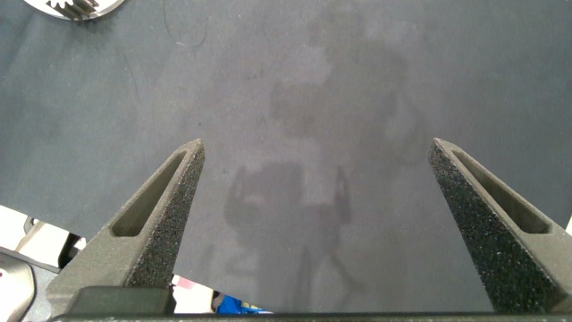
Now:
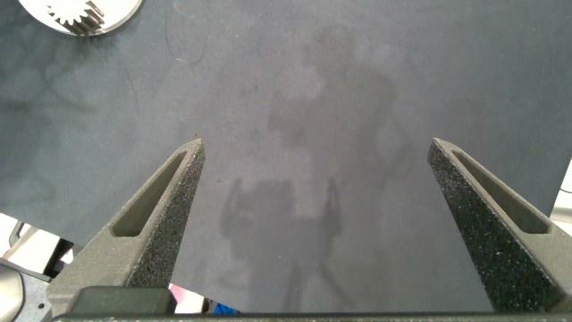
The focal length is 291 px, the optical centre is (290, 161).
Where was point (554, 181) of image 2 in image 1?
out of view
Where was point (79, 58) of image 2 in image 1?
[74, 44]
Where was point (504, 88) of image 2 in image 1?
[531, 67]
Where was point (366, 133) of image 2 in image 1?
[379, 119]
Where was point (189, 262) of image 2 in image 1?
[196, 255]
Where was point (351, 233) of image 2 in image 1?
[363, 223]
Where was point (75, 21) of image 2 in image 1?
[67, 4]
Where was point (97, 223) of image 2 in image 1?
[102, 216]
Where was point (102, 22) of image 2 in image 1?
[96, 5]
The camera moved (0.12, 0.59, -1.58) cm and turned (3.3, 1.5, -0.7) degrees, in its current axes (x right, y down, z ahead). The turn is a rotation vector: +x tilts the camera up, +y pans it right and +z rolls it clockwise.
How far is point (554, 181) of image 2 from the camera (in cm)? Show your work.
In image 1: out of view, so can't triangulate
Estimated depth: about 34.9 cm
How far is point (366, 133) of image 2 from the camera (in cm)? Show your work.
In image 1: (379, 119)
Lens distortion: small
Corrected for the turn = (379, 119) rotated by (-3.3, -1.5, 0.7) degrees = (371, 137)
Parallax in x = 371 - 366 = 5 px, too small to triangulate
Estimated depth: about 33.5 cm
